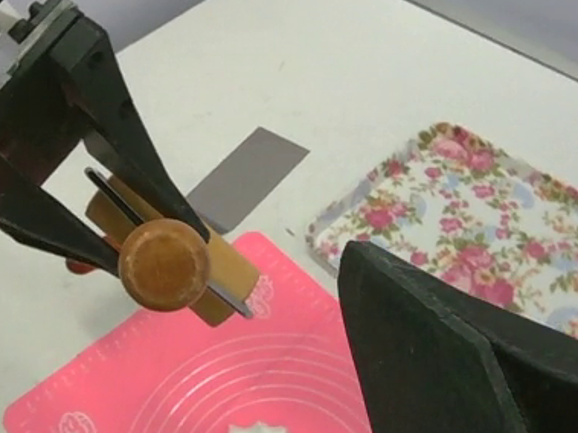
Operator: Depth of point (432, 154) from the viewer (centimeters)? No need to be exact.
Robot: About 72 cm
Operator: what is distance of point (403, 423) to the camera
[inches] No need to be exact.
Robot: About 5 in
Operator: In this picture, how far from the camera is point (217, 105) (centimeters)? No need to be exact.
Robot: About 79 cm
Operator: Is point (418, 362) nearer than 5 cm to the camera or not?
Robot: No
